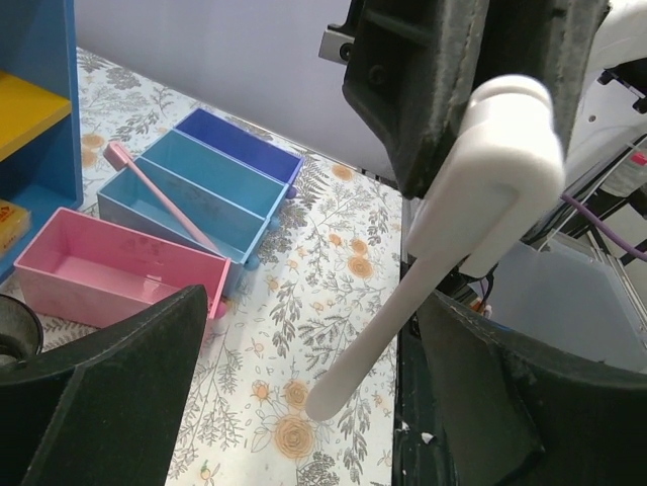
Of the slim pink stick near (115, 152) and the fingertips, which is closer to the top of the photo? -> The slim pink stick near (115, 152)
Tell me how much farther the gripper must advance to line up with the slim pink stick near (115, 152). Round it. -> 26 cm
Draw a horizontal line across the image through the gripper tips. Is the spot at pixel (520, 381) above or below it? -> Below
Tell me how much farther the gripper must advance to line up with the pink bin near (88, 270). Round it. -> 16 cm
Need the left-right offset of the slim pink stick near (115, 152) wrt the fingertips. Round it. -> Left by 21 cm
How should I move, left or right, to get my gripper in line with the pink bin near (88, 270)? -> Left
